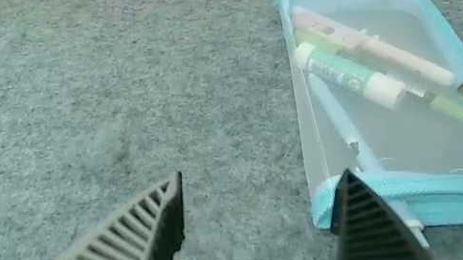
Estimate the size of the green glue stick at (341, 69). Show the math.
True span ≈ 8.0 cm
Edges: (297, 49), (402, 98)
Span in pixels = √((402 − 297)² + (98 − 49)²) = 116 px
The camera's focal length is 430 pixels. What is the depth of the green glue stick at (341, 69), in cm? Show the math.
Distance = focal length × true span / span in pixels = 430 × 8.0 / 116 = 29.7 cm
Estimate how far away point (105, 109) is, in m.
0.29
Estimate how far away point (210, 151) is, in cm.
26.0
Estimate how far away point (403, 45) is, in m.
0.31
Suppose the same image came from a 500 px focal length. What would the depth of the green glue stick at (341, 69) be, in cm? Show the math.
Distance = focal length × true span / span in pixels = 500 × 8.0 / 116 = 34.5 cm
